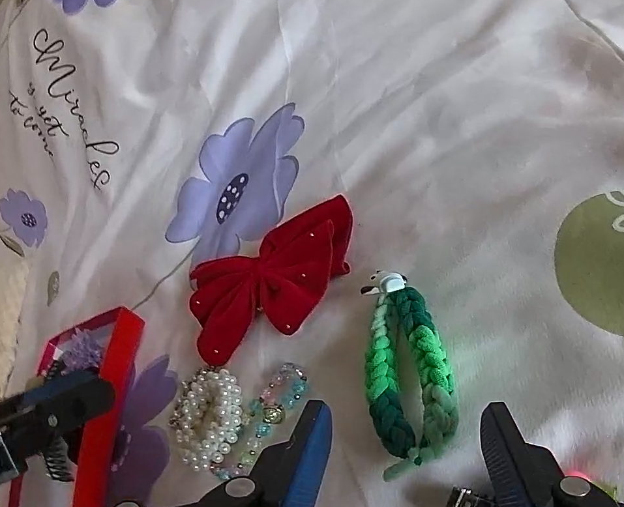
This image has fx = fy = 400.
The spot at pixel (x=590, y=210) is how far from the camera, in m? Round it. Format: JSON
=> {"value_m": 0.13}
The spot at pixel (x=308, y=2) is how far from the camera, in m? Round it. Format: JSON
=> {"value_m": 0.33}
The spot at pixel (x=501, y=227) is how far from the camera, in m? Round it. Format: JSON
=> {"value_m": 0.16}
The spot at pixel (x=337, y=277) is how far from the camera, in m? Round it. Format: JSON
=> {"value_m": 0.21}
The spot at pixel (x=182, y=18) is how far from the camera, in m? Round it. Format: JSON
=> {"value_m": 0.36}
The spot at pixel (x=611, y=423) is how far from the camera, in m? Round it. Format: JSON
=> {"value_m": 0.09}
